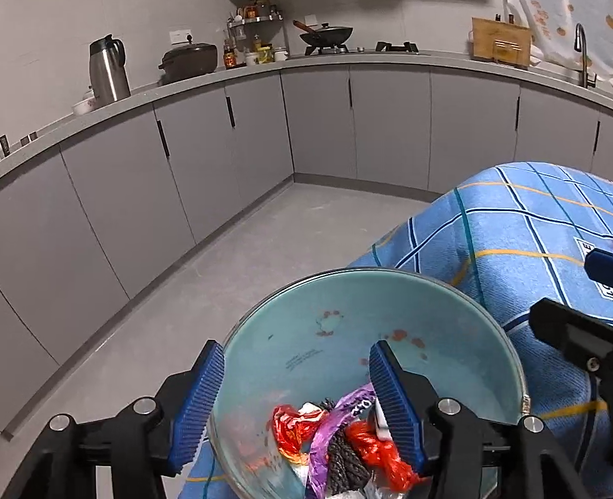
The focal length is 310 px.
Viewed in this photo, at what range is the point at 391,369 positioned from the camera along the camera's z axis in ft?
0.316

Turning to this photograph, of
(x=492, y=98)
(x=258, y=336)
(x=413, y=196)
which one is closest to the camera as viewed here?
(x=258, y=336)

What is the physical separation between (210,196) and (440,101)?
1.157 metres

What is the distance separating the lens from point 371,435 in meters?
0.268

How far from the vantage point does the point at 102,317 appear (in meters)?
0.950

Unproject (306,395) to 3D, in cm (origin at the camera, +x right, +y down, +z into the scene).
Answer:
(0.1, 15.9, 31.2)

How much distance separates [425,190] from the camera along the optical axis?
5.041ft

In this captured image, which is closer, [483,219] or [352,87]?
[483,219]

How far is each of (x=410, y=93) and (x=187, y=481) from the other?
62.28 inches

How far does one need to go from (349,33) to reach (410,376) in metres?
1.924

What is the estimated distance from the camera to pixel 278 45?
1.948 meters

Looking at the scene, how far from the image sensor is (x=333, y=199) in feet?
5.578

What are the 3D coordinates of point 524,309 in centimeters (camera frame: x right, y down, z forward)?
(16.7, 4.2, 18.9)

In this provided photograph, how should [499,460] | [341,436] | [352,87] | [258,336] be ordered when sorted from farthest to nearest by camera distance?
[352,87] → [341,436] → [258,336] → [499,460]

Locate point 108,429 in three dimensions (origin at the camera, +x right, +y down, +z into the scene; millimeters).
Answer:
(-53, 47, 59)

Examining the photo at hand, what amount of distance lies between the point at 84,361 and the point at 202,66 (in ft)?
4.730

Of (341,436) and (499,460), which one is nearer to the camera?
(499,460)

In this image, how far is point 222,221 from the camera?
1.459 m

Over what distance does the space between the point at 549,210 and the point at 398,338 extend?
256 millimetres

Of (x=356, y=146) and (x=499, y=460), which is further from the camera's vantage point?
(x=356, y=146)

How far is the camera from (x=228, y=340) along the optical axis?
8.55 inches

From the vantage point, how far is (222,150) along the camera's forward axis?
1327 millimetres

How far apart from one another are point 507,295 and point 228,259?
1247 millimetres
